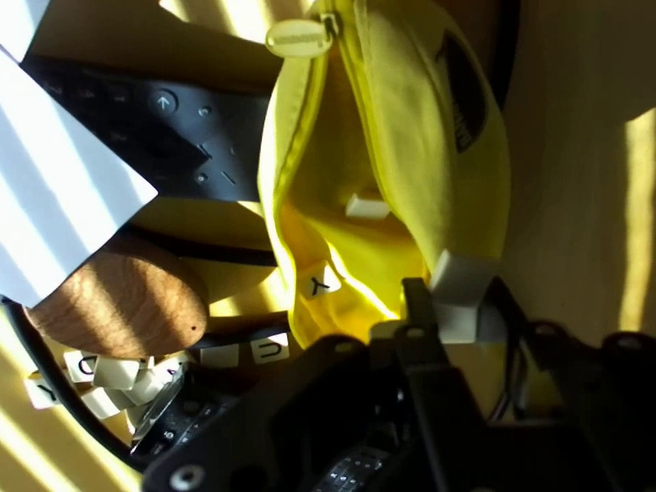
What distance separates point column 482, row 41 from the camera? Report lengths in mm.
216 mm.
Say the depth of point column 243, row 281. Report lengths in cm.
24.7 cm.
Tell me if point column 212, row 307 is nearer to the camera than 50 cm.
Yes.
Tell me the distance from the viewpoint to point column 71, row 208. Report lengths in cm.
18.0 cm.
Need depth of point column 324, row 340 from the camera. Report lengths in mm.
121 mm.
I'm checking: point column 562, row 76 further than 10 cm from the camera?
Yes.
